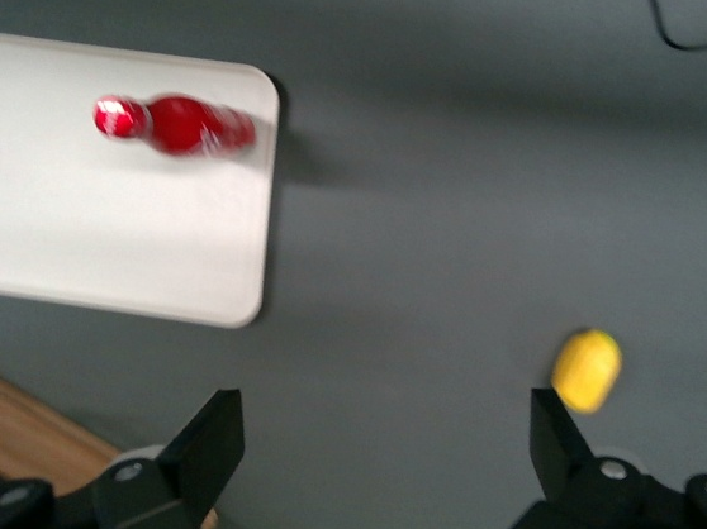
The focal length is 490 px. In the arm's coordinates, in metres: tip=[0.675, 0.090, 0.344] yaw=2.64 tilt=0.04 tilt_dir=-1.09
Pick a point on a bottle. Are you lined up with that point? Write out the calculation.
Bottle: pixel (178, 124)
Where the gripper would land: (413, 245)
Offset right in the picture ~ -0.170 m
Offset up in the picture ~ 0.113 m
Picture right, in the arm's axes = (cos(yaw), sin(yaw)) = (cos(2.64), sin(2.64)) = (-0.877, 0.481)
Picture up, in the arm's axes = (-sin(yaw), cos(yaw)) = (-0.481, -0.877)
Move = offset right * picture right + offset up * picture up = -0.170 * (-0.877, 0.481) + 0.113 * (-0.481, -0.877) = (0.095, -0.181) m
New position = tip + move = (0.675, 0.090) + (0.095, -0.181) = (0.770, -0.091) m
Length of the move = sqrt(0.095**2 + (-0.181)**2) = 0.204 m
Lined up (within 0.02 m)? 0.204 >= 0.02, so no
